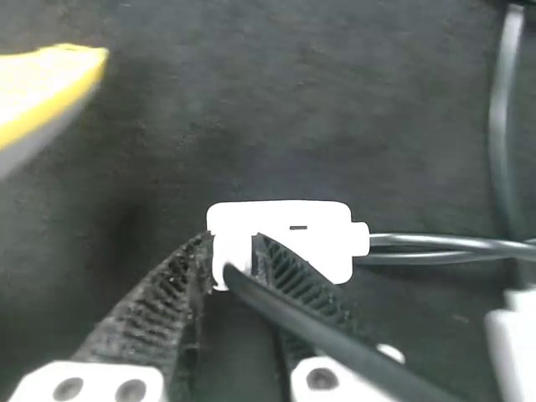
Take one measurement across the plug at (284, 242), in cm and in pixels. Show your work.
Real size ~ 5.4 cm
Edge pixels: (213, 246), (369, 238)
Size in pixels = sqrt((369 - 213)**2 + (246 - 238)**2) = 156 px
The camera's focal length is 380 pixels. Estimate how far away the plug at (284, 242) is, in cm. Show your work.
Depth = focal length * real size / size in pixels = 380 * 5.4 / 156 = 13.2 cm
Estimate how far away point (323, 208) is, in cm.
13.1
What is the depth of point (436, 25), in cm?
14.2
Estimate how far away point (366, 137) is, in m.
0.144
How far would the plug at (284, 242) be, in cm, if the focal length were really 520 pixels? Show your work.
Depth = focal length * real size / size in pixels = 520 * 5.4 / 156 = 18.0 cm
